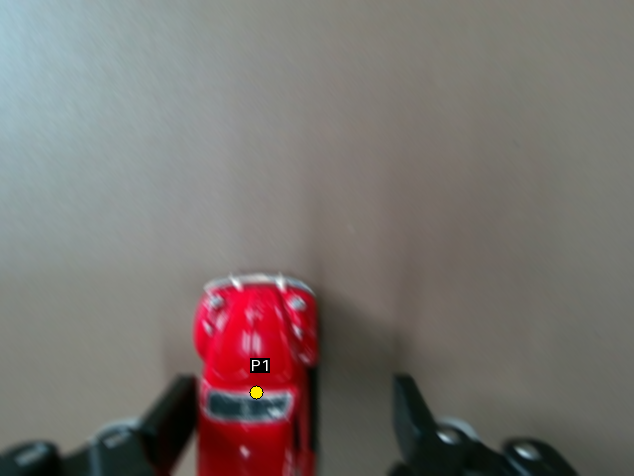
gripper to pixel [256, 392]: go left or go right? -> Left for pixel [256, 392].
